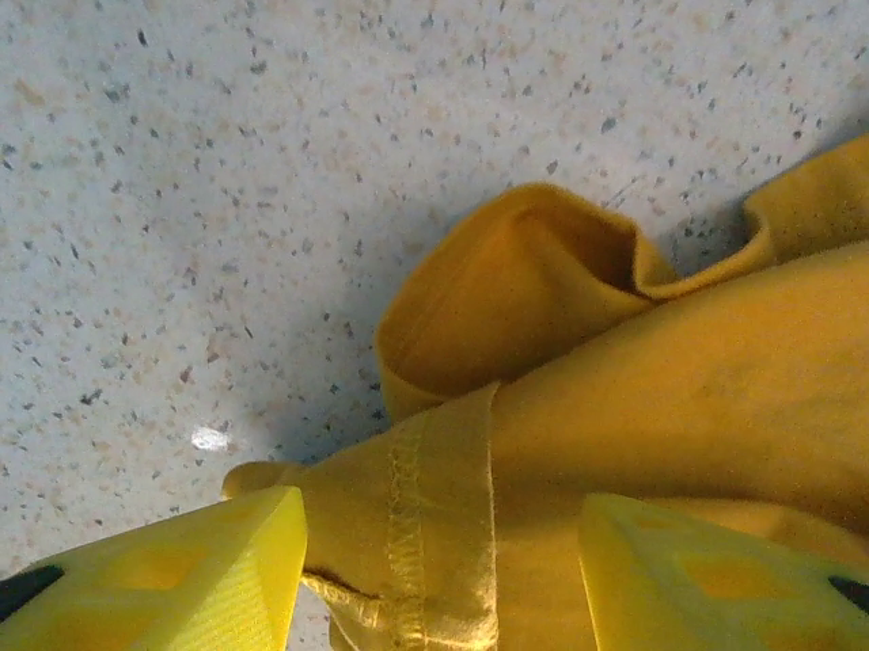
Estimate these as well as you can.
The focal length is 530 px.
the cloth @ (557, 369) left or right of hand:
Right.
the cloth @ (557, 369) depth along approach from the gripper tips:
3.6 cm.
